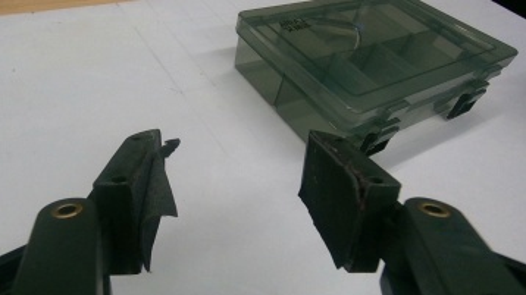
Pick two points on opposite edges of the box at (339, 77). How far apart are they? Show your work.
Actual size ≈ 20.5 cm
Opposite edges: (246, 77), (492, 77)
Size in pixels = 492 - 246 = 246 px
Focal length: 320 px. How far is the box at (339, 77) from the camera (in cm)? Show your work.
Distance from the camera = focal length * actual size / size in pixels = 320 * 20.5 / 246 = 26.7 cm
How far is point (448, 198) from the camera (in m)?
0.227
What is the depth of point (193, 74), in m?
0.273
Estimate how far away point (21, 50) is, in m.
0.262
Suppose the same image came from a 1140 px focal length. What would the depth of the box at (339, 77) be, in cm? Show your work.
Distance from the camera = focal length * actual size / size in pixels = 1140 * 20.5 / 246 = 95.0 cm
